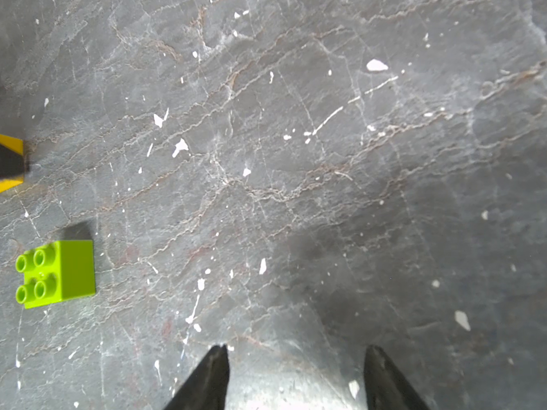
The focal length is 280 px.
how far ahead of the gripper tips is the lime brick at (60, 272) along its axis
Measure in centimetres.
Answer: 5.6
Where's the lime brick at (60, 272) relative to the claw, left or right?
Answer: left
